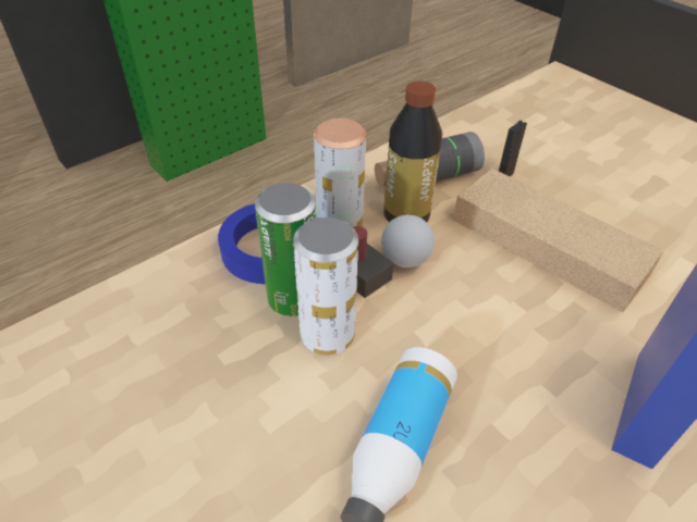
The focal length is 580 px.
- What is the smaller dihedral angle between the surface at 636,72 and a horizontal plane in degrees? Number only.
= 90
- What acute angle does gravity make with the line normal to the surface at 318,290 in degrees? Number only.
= 90
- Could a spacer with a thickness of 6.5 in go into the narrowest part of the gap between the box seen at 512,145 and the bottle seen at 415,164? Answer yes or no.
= no
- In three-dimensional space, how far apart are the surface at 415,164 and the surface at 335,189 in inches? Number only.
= 3.5
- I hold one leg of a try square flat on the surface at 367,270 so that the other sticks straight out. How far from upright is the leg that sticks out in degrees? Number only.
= 0
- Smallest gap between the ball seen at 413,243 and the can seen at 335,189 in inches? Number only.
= 1.4
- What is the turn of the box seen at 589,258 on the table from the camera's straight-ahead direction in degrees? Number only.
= 49
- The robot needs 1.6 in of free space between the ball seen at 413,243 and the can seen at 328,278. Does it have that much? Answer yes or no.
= yes
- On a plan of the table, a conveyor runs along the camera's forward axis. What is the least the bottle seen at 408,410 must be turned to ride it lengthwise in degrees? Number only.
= 24
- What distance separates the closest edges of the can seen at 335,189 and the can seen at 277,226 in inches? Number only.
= 2.6
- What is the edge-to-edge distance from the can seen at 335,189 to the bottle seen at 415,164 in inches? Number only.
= 1.2
